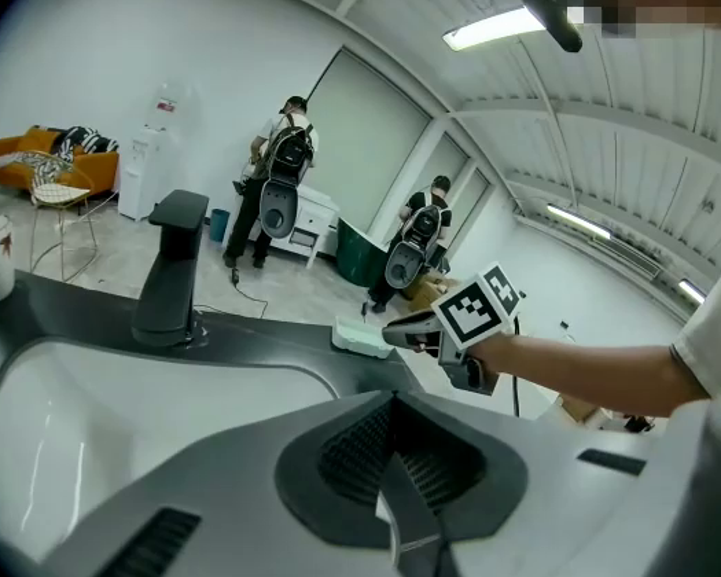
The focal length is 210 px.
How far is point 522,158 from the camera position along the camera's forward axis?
2347 mm

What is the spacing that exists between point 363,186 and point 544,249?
404.6cm

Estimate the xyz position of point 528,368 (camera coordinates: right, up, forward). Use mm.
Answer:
(192, -95, 184)

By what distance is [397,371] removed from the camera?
0.384 meters

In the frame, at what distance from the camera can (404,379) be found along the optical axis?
371mm

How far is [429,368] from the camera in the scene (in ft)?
5.810

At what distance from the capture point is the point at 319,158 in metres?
2.345

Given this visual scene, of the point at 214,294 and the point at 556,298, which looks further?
the point at 556,298

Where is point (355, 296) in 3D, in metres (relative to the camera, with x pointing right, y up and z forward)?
(-0.064, -0.087, 2.391)

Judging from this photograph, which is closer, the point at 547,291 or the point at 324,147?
the point at 324,147

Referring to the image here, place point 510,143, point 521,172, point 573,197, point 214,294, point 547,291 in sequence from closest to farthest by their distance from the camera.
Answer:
point 214,294 < point 573,197 < point 510,143 < point 521,172 < point 547,291

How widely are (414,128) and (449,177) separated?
1063 mm

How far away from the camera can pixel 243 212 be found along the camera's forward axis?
156.8cm

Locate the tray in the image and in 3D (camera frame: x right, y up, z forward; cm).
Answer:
[357, 340], at (-0.6, -9.5, 37.6)

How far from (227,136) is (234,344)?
2.562 meters

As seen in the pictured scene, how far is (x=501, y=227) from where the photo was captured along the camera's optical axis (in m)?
3.945

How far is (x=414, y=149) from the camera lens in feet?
8.644

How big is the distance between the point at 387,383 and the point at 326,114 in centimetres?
287.8
